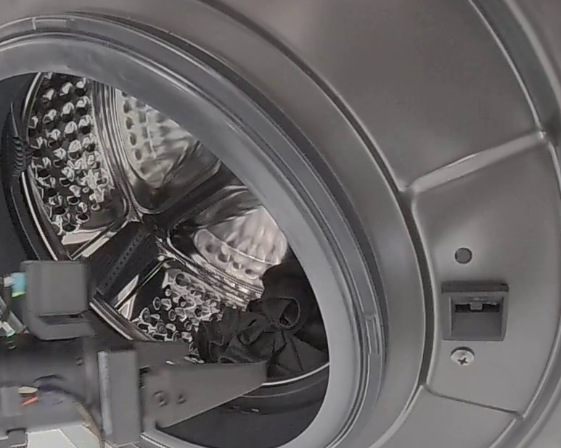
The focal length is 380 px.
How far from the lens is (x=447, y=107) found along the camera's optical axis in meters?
0.10

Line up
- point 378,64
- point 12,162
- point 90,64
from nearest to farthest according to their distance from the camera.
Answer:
point 378,64 → point 90,64 → point 12,162

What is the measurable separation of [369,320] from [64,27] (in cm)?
15.4

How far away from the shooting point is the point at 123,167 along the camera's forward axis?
54.0cm

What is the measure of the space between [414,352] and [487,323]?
0.101 feet

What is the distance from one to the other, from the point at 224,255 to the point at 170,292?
0.326 feet

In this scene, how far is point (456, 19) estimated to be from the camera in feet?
0.28

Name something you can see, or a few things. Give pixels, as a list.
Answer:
- black garment (265, 318)

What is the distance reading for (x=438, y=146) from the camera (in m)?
0.10

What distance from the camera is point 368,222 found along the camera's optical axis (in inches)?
4.88

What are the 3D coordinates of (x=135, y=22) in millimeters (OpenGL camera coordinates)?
(-44, 69, -114)

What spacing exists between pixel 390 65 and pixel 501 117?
3.0cm

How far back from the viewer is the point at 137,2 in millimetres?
110

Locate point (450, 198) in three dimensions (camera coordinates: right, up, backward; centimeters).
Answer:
(4.9, 0.8, -11.0)

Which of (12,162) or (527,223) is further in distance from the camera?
(12,162)

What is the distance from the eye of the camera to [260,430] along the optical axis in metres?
0.26

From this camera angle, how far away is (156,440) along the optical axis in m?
0.28

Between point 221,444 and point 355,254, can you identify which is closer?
point 355,254
